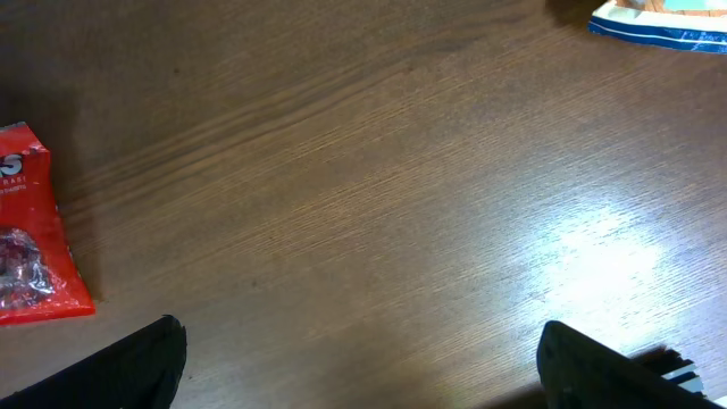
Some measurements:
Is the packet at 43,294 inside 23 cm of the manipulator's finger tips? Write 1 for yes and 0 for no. 0
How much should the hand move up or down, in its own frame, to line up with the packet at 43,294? down by 12.8 cm
